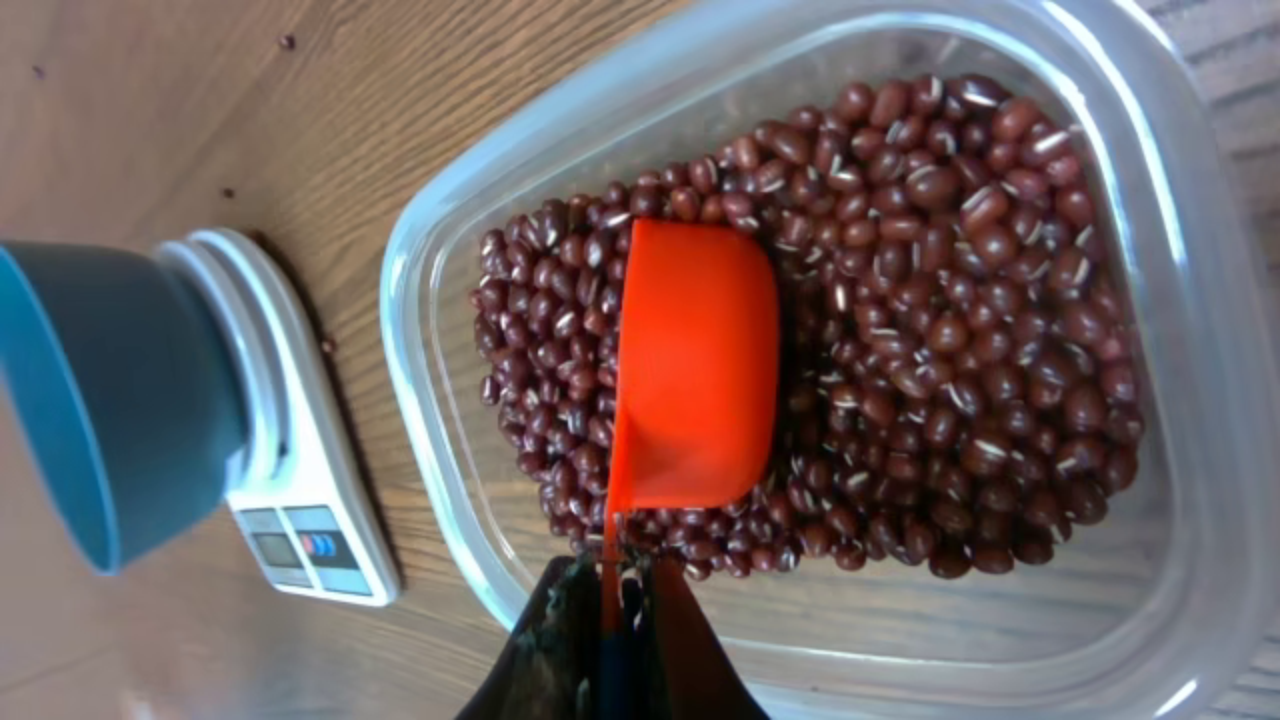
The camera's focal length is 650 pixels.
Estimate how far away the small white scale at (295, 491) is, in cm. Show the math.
Physical span: about 21.5 cm
Opposite edges: (205, 230), (333, 599)
Span in pixels = sqrt((333 - 205)^2 + (599 - 230)^2) = 391 px
Distance from the camera = focal length * physical span / span in pixels = 650 * 21.5 / 391 = 35.7 cm
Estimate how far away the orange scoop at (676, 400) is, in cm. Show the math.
Physical span: about 3.0 cm
Opposite edges: (619, 396), (774, 408)
Span in pixels = sqrt((774 - 619)^2 + (408 - 396)^2) = 155 px
Distance from the camera = focal length * physical span / span in pixels = 650 * 3.0 / 155 = 12.6 cm
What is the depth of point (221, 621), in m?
0.582
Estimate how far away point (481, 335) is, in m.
0.163
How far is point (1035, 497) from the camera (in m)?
0.111
